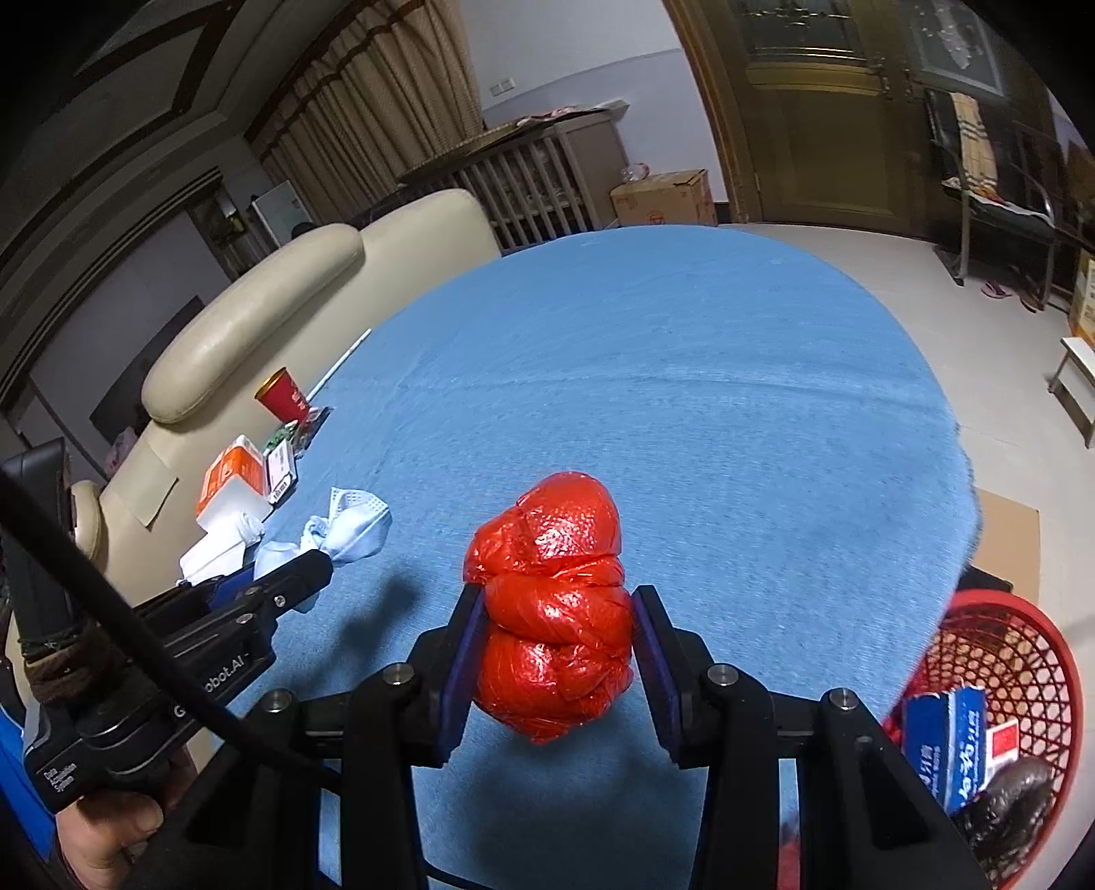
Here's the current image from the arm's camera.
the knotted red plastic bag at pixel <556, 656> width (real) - 3.7 cm
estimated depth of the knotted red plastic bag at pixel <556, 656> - 9.8 cm
